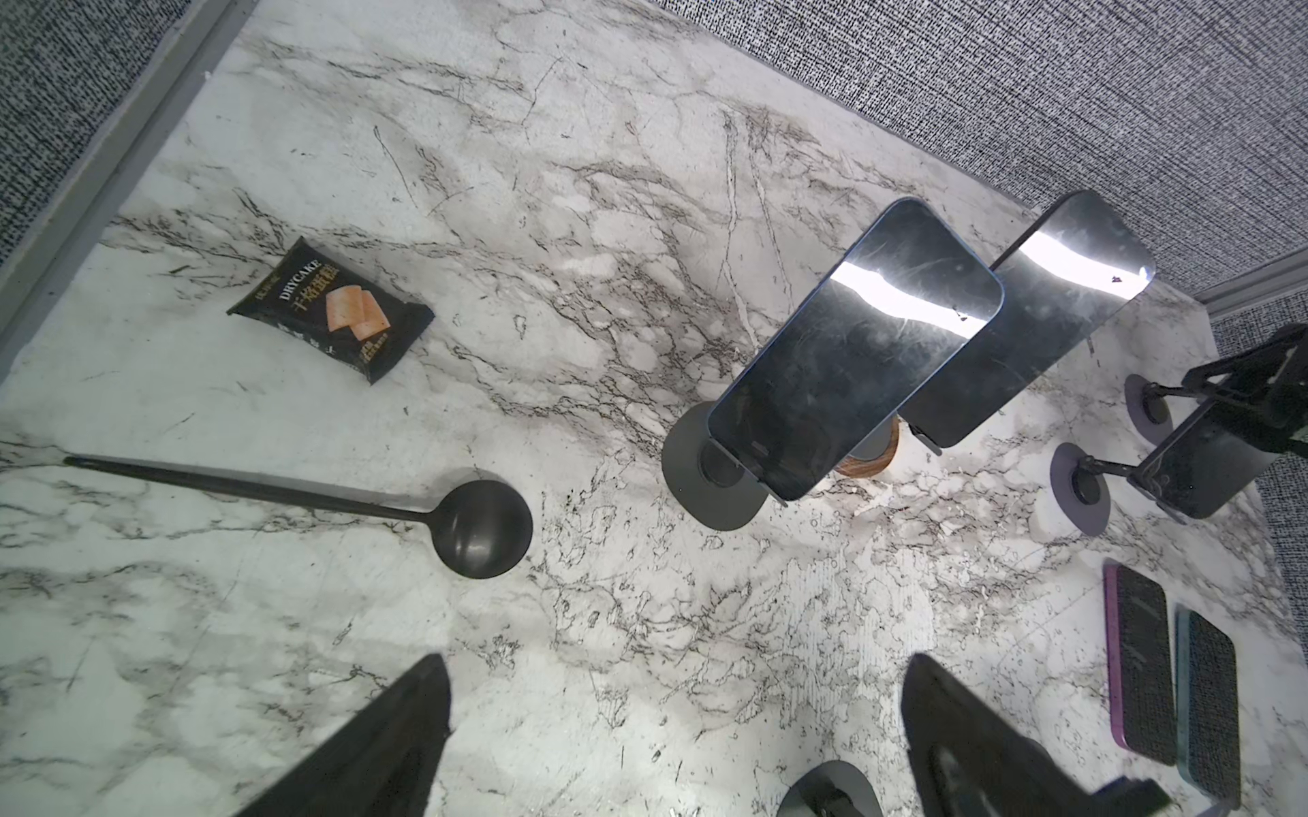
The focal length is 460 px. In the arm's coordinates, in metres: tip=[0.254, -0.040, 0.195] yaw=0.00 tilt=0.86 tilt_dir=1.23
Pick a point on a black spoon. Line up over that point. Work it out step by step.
Black spoon: at (479, 523)
Going straight down, the gripper lands at: (551, 617)
Error right in the picture ≈ -0.043 m
Error up in the picture ≈ 0.045 m
Picture right, in the arm's axes = (cos(yaw), sin(yaw)) = (cos(0.00), sin(0.00)) = (1.000, 0.000)
Picture up, in the arm's axes = (-sin(yaw), cos(yaw)) = (0.000, 1.000)
Move = error right · picture right + error up · picture up = -0.043 · (1.000, 0.000) + 0.045 · (0.000, 1.000) = (-0.043, 0.045) m
Target = tip + move = (0.254, -0.040) + (-0.043, 0.045) = (0.211, 0.005) m
Length of the move = √((-0.043)² + 0.045²) = 0.062 m
Lined up before moving (within 0.02 m)? 0.062 ≥ 0.02, so no
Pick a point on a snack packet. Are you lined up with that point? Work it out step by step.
Snack packet: at (310, 299)
Going straight down, the gripper lands at: (551, 617)
Error right in the picture ≈ -0.136 m
Error up in the picture ≈ 0.149 m
Picture right, in the arm's axes = (cos(yaw), sin(yaw)) = (cos(0.00), sin(0.00)) = (1.000, 0.000)
Picture up, in the arm's axes = (-sin(yaw), cos(yaw)) = (0.000, 1.000)
Move = error right · picture right + error up · picture up = -0.136 · (1.000, 0.000) + 0.149 · (0.000, 1.000) = (-0.136, 0.149) m
Target = tip + move = (0.254, -0.040) + (-0.136, 0.149) = (0.118, 0.109) m
Length of the move = √((-0.136)² + 0.149²) = 0.202 m
Lined up (within 0.02 m)? 0.202 ≥ 0.02, so no
